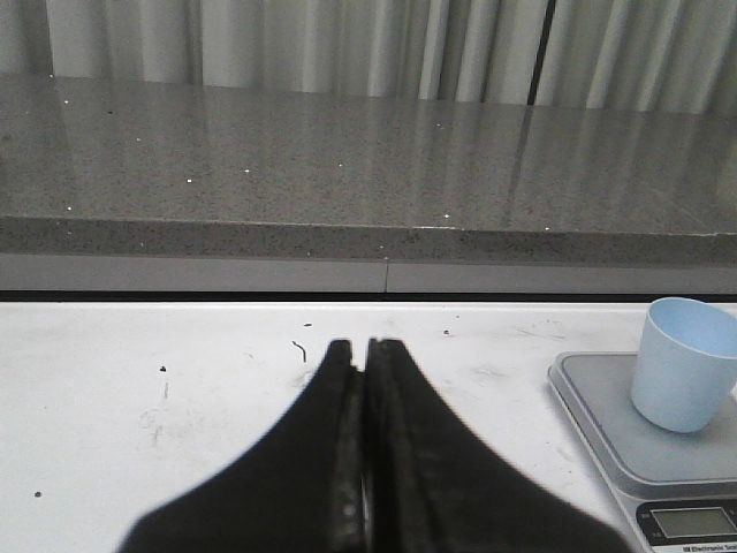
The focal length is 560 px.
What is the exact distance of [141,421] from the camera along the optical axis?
0.454 m

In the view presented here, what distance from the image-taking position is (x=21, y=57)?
1061 mm

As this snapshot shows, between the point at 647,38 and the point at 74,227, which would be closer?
the point at 74,227

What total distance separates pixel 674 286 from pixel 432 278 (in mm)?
296

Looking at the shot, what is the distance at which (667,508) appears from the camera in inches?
15.49

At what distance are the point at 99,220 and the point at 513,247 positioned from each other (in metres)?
0.425

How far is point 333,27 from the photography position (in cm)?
108.1

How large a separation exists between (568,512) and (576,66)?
1245 mm

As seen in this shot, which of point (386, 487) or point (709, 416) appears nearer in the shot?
point (386, 487)

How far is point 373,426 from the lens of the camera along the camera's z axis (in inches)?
3.89

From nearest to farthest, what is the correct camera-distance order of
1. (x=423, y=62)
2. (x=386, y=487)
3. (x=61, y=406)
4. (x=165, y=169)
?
1. (x=386, y=487)
2. (x=61, y=406)
3. (x=165, y=169)
4. (x=423, y=62)

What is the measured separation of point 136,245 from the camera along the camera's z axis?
0.574 meters

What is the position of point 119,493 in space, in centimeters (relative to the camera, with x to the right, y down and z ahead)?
(-17.3, 16.7, 39.3)

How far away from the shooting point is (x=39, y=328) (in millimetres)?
549

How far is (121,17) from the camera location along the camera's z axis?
3.416 feet

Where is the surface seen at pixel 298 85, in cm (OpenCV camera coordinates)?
(-13.9, -32.5, 111.3)

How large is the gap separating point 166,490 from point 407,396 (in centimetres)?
36.9

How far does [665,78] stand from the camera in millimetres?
1196

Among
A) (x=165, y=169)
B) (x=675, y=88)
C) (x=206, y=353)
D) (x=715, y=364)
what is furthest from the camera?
(x=675, y=88)

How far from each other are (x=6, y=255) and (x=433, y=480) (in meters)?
0.621

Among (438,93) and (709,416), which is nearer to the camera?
(709,416)

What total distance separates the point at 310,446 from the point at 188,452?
397mm

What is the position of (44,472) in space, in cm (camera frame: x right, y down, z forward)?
(-23.1, 15.7, 40.4)
